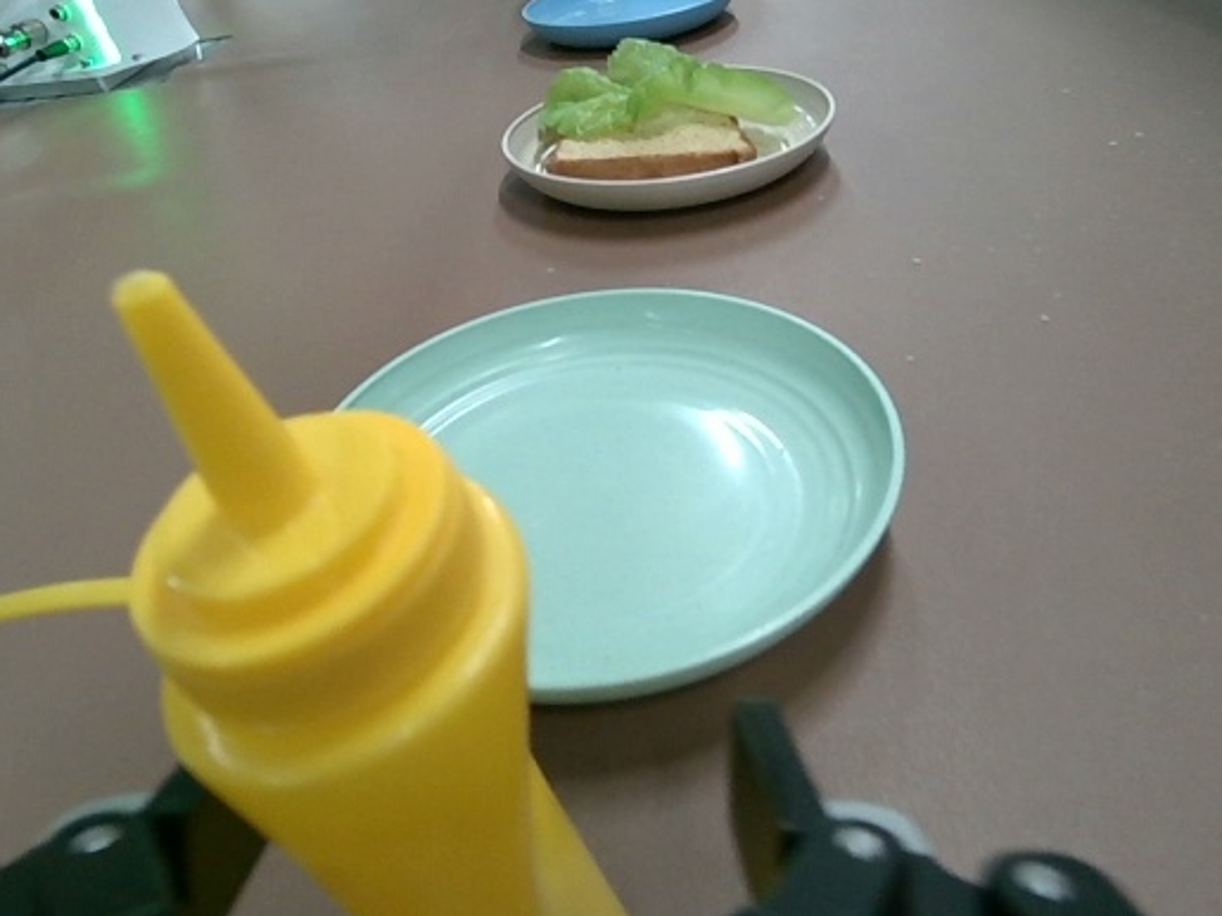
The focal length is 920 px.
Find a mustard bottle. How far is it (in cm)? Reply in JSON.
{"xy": [321, 592], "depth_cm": 8.3}
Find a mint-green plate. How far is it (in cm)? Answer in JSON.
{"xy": [691, 452], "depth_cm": 32.2}
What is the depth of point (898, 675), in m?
0.243
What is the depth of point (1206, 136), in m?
0.487
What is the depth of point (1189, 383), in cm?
32.3
